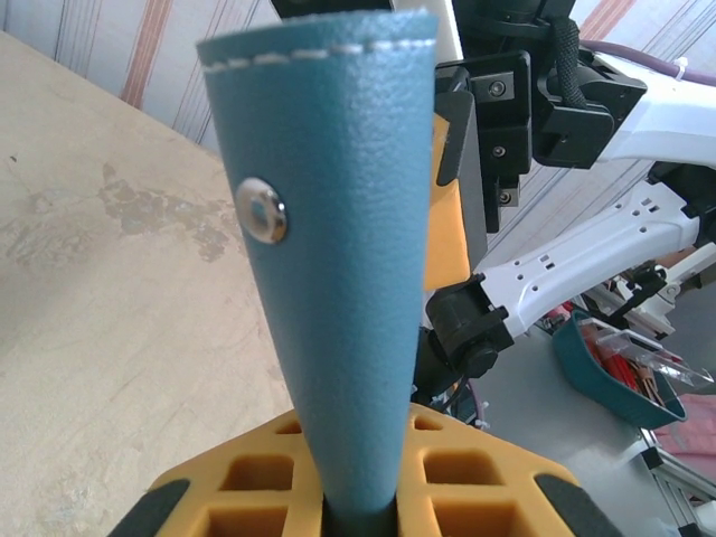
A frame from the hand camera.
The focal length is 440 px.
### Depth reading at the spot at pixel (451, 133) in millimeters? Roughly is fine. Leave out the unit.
133

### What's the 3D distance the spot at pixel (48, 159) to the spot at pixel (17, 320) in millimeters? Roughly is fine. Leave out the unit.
217

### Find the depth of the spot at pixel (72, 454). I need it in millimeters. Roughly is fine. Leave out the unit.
291

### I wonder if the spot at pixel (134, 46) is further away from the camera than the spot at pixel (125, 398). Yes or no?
Yes.

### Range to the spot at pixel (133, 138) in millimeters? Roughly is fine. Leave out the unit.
571

